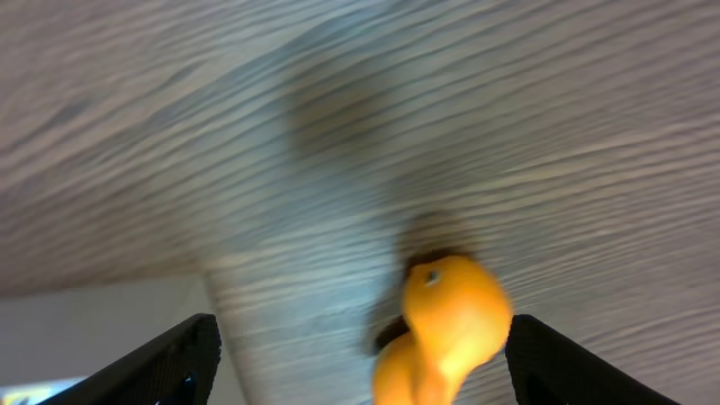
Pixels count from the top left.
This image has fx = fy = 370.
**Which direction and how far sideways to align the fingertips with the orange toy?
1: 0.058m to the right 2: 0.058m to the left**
1: 0.058m to the right

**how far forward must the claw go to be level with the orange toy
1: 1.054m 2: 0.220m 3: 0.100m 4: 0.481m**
3: 0.100m

